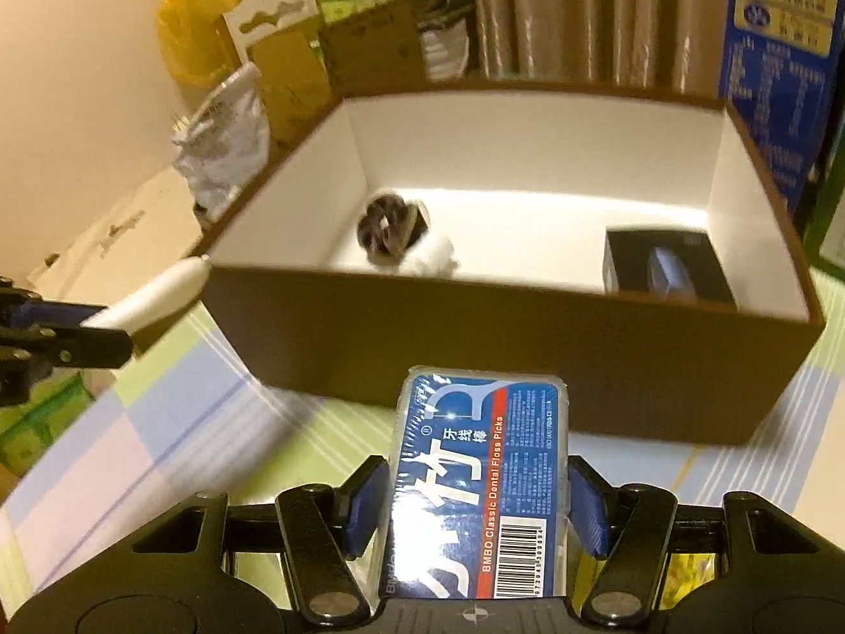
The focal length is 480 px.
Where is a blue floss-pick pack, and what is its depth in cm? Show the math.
Position in the image: (476, 485)
Opposite edges: (392, 481), (567, 492)
Size in the image = sqrt((567 - 392)**2 + (492 - 481)**2) = 175 px
Real size ~ 4.4 cm
Depth = focal length * real size / size in the image = 480 * 4.4 / 175 = 12.1 cm
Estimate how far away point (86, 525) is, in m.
0.25
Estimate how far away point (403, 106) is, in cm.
37.6
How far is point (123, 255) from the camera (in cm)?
97.7
